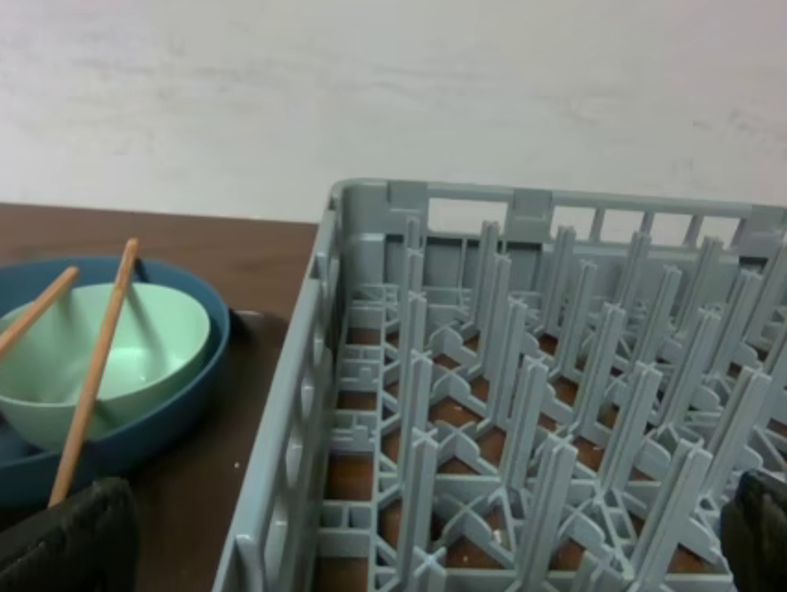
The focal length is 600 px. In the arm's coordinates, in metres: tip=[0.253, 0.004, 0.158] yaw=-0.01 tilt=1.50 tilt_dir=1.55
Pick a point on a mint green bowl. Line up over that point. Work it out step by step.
Mint green bowl: pixel (34, 378)
Where the gripper would land: below the picture
Error right in the picture ≈ -0.218 m
Error up in the picture ≈ 0.215 m
Picture right, in the arm's axes = (cos(yaw), sin(yaw)) = (cos(-0.01), sin(-0.01)) = (1.000, -0.010)
Picture up, in the arm's axes = (-sin(yaw), cos(yaw)) = (0.010, 1.000)
Move = error right × picture right + error up × picture up = -0.218 × (1.000, -0.010) + 0.215 × (0.010, 1.000) = (-0.216, 0.217) m
Goal = tip + move = (0.253, 0.004) + (-0.216, 0.217) = (0.037, 0.221) m
Distance to move = √((-0.216)² + 0.217²) = 0.306 m
Lined up to begin with (within 0.02 m)? 0.306 ≥ 0.02, so no
